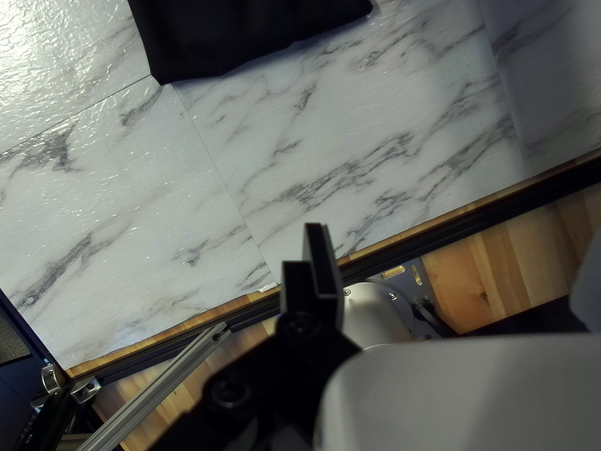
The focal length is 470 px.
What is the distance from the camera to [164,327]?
576 millimetres

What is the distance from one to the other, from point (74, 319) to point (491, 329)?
0.528 meters

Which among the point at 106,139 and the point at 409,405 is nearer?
the point at 409,405

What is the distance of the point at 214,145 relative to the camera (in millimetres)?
503

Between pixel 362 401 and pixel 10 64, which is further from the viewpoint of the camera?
pixel 10 64

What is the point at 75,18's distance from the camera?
0.448 metres

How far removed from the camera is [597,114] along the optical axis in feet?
1.723

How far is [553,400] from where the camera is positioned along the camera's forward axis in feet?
0.235

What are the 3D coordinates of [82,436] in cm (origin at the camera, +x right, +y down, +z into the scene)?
(-27.5, 26.7, 56.5)

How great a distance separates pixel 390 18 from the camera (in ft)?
1.558

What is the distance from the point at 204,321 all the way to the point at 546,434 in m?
0.541

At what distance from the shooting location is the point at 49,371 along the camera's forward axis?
1.917 feet

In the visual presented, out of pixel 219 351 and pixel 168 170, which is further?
pixel 219 351

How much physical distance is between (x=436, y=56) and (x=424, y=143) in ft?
0.288

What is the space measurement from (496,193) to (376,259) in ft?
0.498

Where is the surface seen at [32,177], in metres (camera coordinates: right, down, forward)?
(-0.298, -0.054, 0.498)

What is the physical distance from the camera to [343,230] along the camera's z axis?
549 mm

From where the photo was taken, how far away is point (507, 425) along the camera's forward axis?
68mm

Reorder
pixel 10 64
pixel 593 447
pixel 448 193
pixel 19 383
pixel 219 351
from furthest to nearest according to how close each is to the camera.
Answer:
pixel 19 383 → pixel 219 351 → pixel 448 193 → pixel 10 64 → pixel 593 447

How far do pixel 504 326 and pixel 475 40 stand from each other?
1.145 feet

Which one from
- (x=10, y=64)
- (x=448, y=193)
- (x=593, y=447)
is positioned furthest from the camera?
(x=448, y=193)

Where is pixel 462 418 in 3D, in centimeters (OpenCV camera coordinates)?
(2.3, 2.8, 6.9)

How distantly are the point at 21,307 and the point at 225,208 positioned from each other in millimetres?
287
